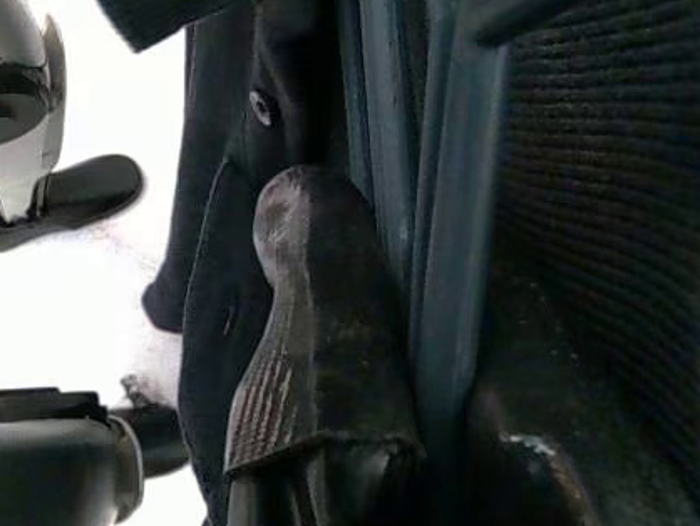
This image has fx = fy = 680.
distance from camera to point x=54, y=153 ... 48.0 cm
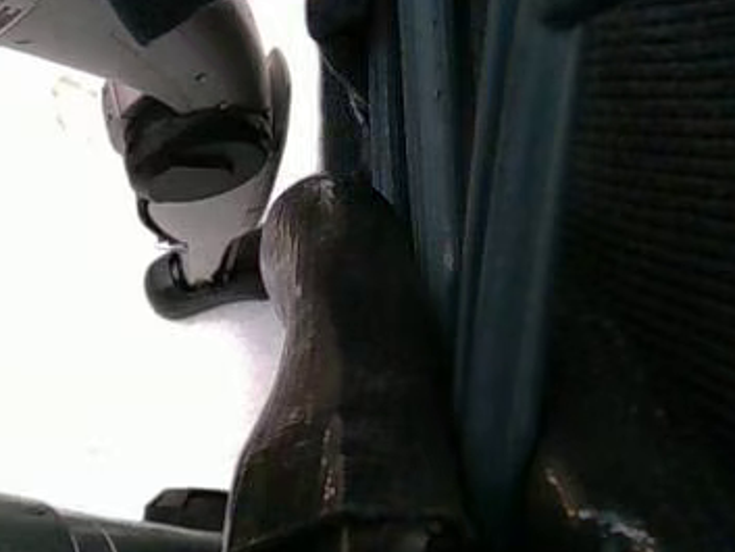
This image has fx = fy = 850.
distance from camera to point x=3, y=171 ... 77.3 cm
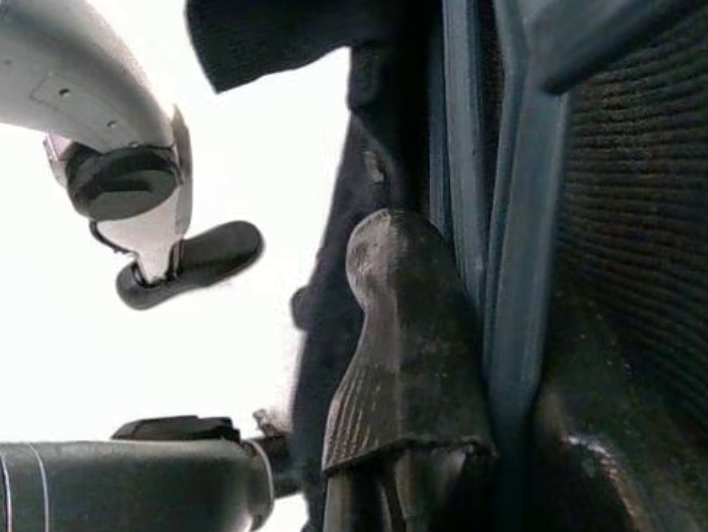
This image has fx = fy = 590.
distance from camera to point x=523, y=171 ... 5.6 cm
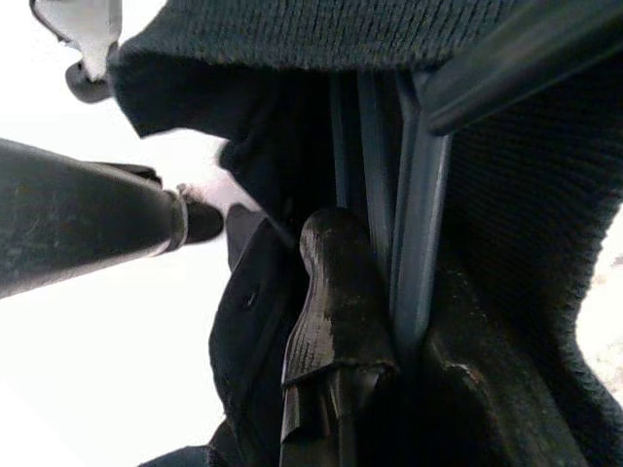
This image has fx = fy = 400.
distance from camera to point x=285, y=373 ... 5.8 cm
